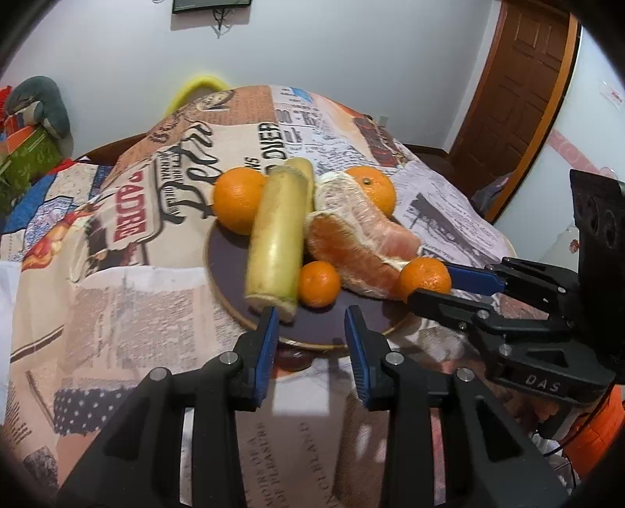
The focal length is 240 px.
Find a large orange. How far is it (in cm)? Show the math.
Pixel: (378, 187)
Opposite edges: (357, 166), (395, 204)
Apparent size = √((395 - 357)² + (204 - 166)²) = 54 px
Actual size ≈ 5.2 cm
Depth = focal length × actual size / apparent size = 240 × 5.2 / 54 = 23.1 cm
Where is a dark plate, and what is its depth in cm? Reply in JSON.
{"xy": [315, 328], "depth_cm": 16.0}
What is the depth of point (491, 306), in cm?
10.4
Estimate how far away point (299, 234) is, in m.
0.16
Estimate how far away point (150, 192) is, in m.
0.23
